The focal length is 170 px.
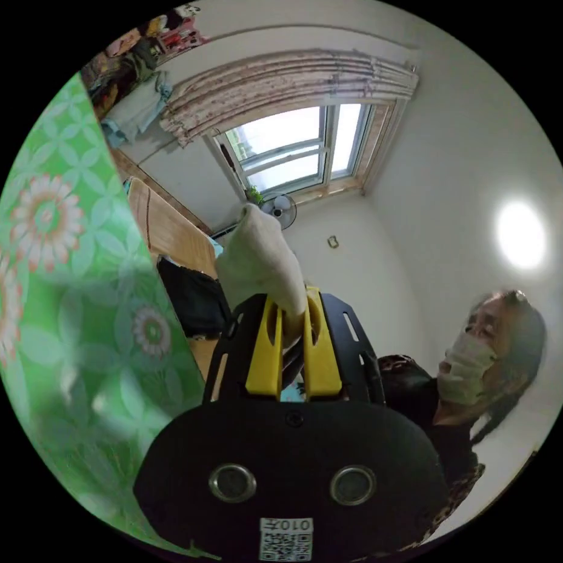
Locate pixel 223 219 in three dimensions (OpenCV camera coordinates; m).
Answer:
(-1.035, -1.119, 2.852)

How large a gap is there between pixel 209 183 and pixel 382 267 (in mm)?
3467

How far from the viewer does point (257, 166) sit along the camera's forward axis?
8.277 ft

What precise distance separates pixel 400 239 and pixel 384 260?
1.881 feet

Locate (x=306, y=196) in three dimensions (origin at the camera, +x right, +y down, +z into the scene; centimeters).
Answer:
(51.9, -182.4, 338.4)

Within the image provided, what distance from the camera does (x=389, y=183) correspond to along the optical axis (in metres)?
2.572

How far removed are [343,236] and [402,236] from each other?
123.9 centimetres

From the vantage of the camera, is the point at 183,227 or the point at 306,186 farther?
the point at 306,186

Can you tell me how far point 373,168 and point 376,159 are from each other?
0.240 m

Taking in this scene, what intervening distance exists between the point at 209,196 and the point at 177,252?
1.686m

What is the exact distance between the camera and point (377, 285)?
312.0cm

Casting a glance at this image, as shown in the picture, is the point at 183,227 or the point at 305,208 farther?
the point at 305,208

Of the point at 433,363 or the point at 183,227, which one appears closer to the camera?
the point at 183,227

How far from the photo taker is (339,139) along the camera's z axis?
91.81 inches

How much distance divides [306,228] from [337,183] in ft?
4.232

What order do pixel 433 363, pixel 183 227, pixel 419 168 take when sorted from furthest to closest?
pixel 433 363 > pixel 419 168 > pixel 183 227

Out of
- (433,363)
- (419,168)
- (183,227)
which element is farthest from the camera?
(433,363)

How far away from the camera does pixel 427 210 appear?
78.37 inches

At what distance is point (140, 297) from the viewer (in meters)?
0.275

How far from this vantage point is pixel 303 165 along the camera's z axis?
289.7 cm

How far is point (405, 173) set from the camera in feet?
6.787

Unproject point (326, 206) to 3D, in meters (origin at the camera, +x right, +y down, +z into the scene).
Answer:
(0.985, -1.668, 3.517)

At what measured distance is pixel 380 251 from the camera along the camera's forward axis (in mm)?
3208
